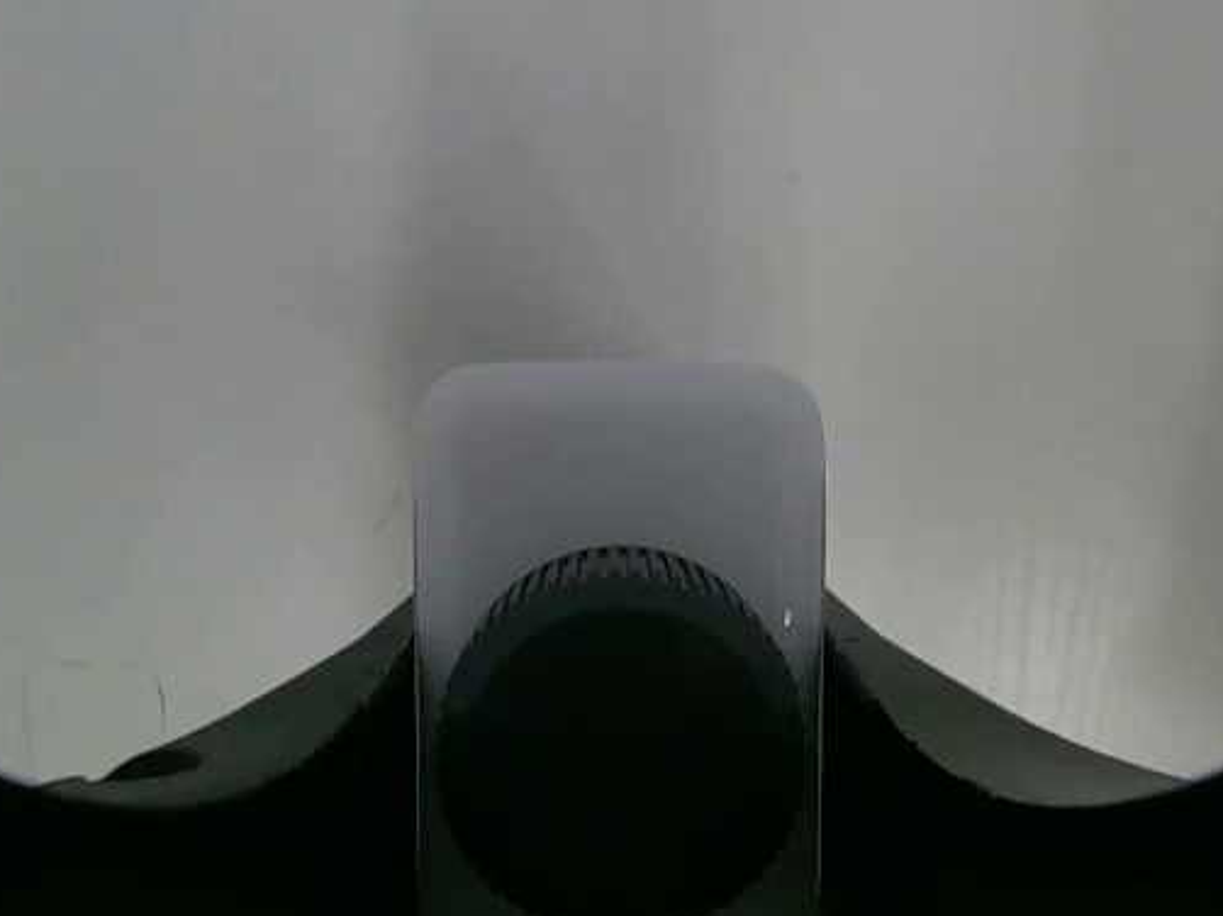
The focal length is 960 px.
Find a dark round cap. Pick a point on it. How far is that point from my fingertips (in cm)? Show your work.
Where the fingertips would meet: at (622, 581), depth ≈ 14.9 cm
Dark round cap: at (622, 753), depth ≈ 8.5 cm
Forward = object depth − fingertip depth = 8.5 − 14.9 = -6.4 cm
Right of the fingertips ≈ 0.1 cm
Down from the fingertips ≈ 0.8 cm
Straight-line distance = √(forward² + right² + down²) = √((-6.4)² + 0.1² + 0.8²) = 6.5 cm
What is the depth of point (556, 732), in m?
0.085
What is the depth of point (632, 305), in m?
0.262
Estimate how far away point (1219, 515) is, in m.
0.259
